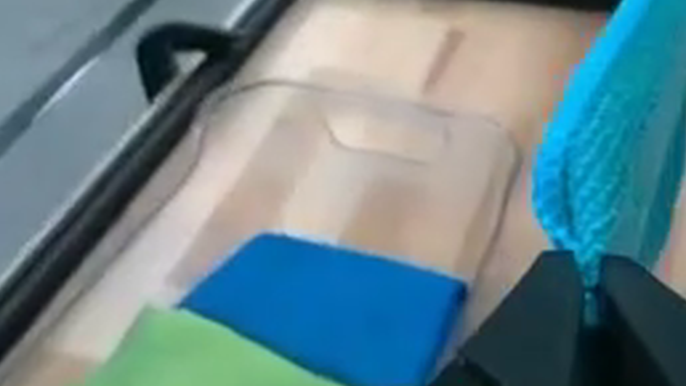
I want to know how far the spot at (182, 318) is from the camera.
41.1 cm
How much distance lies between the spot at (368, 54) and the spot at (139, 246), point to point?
22.8 cm
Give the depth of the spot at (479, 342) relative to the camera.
7.9 cm
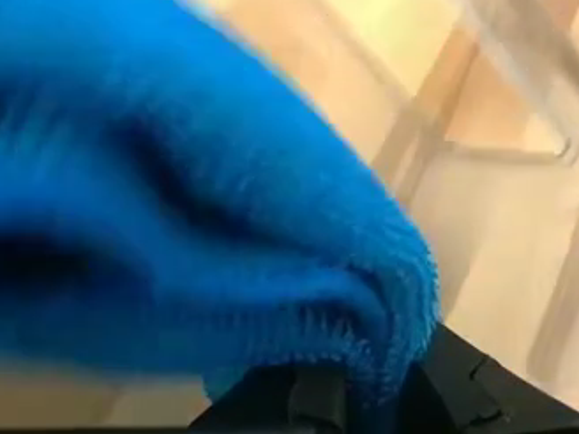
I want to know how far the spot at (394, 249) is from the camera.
8.3 cm
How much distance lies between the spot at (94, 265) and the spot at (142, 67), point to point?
3.0 cm
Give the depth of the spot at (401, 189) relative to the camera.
21.2 cm
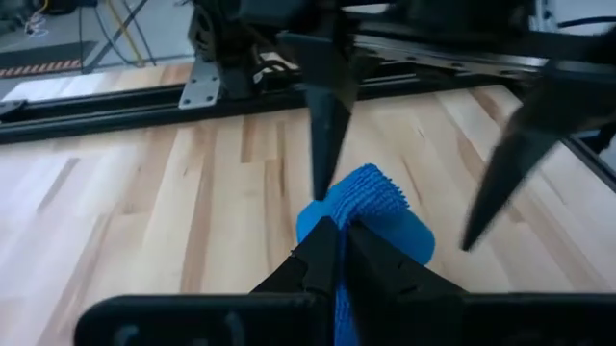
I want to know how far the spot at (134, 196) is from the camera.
33.5 cm
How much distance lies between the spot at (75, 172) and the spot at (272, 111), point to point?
25.0 cm
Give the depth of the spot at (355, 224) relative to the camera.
9.7 cm
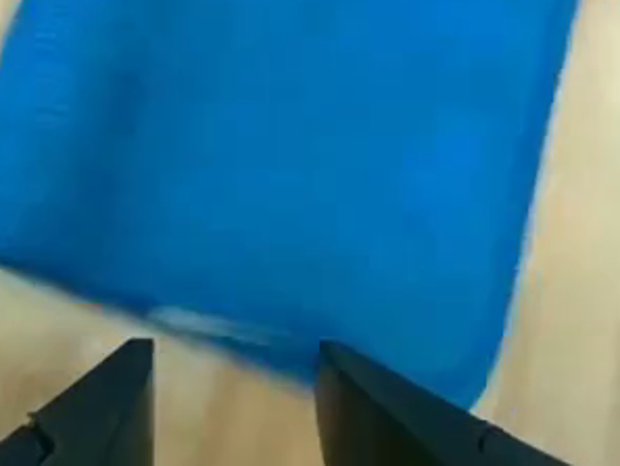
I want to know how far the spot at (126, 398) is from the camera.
7.9 cm
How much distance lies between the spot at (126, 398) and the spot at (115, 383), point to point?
0.5 cm
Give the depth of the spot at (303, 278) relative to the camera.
14.8 cm
